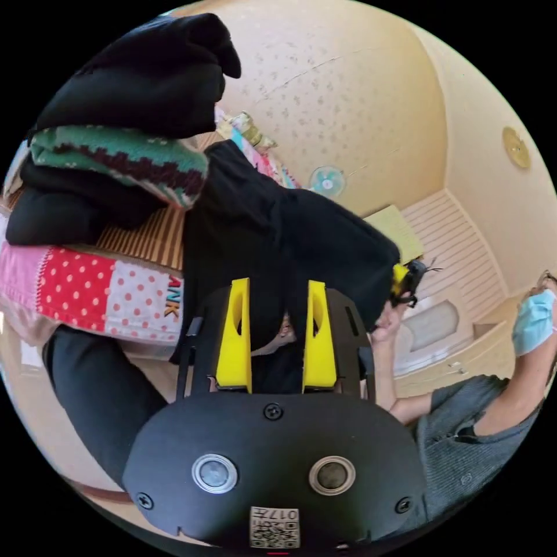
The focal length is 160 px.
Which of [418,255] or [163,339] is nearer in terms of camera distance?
[163,339]

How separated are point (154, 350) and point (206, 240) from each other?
11.12 inches

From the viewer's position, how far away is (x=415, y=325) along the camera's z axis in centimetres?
240.8

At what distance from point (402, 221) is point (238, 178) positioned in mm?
3340

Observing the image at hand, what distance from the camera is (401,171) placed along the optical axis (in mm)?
2027

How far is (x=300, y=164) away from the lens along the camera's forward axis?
1898 mm

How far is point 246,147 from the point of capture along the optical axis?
3.650ft

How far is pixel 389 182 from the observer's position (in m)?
2.281

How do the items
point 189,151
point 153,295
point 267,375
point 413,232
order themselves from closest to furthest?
point 189,151
point 153,295
point 267,375
point 413,232

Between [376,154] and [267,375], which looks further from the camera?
[376,154]

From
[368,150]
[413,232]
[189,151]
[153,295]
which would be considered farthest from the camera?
[413,232]

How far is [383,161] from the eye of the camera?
73.58 inches

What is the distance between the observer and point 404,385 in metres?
1.302

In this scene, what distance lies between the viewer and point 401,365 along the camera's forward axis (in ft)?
7.731

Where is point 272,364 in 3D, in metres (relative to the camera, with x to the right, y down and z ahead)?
(-0.037, 0.363, 0.690)

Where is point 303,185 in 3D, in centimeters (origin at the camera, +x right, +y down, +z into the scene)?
(33.6, -147.7, 218.5)

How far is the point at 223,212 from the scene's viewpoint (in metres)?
0.474

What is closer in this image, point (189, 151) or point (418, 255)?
point (189, 151)

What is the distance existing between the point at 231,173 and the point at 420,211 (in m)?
4.249

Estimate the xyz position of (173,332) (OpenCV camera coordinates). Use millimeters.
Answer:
(-202, 92, 264)

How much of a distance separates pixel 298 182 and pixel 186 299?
8.093 ft

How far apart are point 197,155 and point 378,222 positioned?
3.560 meters

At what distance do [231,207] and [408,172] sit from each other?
3.454m
